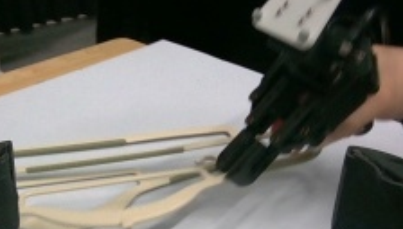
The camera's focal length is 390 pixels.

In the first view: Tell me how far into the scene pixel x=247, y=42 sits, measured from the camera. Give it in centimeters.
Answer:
I'd estimate 129 centimeters.
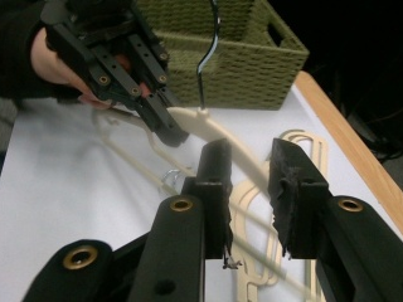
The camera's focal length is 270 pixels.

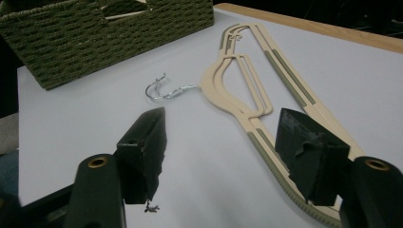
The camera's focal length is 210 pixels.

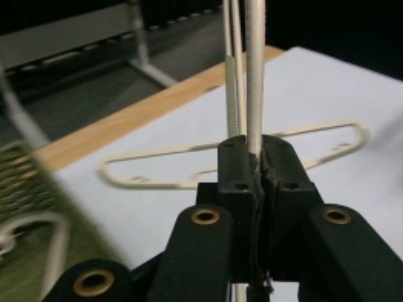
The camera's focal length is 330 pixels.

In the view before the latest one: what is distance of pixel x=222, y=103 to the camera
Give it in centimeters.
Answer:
Approximately 27 centimeters.
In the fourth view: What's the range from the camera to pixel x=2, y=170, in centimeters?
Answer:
Its depth is about 35 centimeters.
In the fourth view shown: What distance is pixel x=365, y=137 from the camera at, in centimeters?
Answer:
Roughly 51 centimeters.
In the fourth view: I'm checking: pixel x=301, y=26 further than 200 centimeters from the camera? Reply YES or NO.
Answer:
NO.
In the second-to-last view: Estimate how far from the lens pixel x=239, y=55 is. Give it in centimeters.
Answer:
Looks like 36 centimeters.
